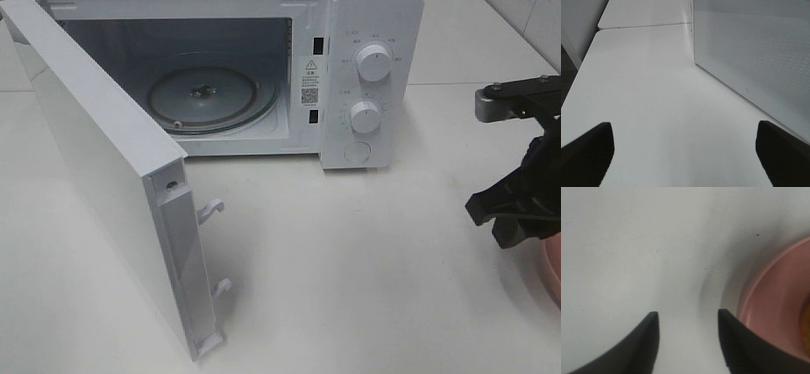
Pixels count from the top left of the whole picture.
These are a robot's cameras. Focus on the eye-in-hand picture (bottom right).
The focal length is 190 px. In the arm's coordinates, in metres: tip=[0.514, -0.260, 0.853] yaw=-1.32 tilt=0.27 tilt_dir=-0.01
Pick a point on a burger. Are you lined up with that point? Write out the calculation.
Burger: pixel (807, 323)
Spot straight below the gripper: (678, 295)
Gap right in the picture ≈ 0.136 m
Gap up in the picture ≈ -0.030 m
Picture right, in the arm's axes = (cos(yaw), sin(yaw)) = (cos(-1.32), sin(-1.32)) = (0.248, -0.969)
Picture up, in the arm's axes = (-sin(yaw), cos(yaw)) = (0.969, 0.248)
Move = gap right × picture right + gap up × picture up = 0.136 × (0.248, -0.969) + (-0.030) × (0.969, 0.248) = (0.005, -0.139) m
Goal = tip + move = (0.514, -0.260) + (0.005, -0.139) = (0.519, -0.399) m
Length of the move = √(0.005² + (-0.139)²) = 0.139 m
Lined up (within 0.02 m)? 0.139 ≥ 0.02, so no
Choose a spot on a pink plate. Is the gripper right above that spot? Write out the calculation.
Pink plate: pixel (771, 303)
Spot straight below the gripper: (678, 295)
Gap right in the picture ≈ 0.098 m
Gap up in the picture ≈ -0.010 m
Picture right, in the arm's axes = (cos(yaw), sin(yaw)) = (cos(-1.32), sin(-1.32)) = (0.248, -0.969)
Picture up, in the arm's axes = (-sin(yaw), cos(yaw)) = (0.969, 0.248)
Move = gap right × picture right + gap up × picture up = 0.098 × (0.248, -0.969) + (-0.010) × (0.969, 0.248) = (0.015, -0.097) m
Goal = tip + move = (0.514, -0.260) + (0.015, -0.097) = (0.529, -0.357) m
Length of the move = √(0.015² + (-0.097)²) = 0.098 m
Lined up (within 0.02 m)? 0.098 ≥ 0.02, so no
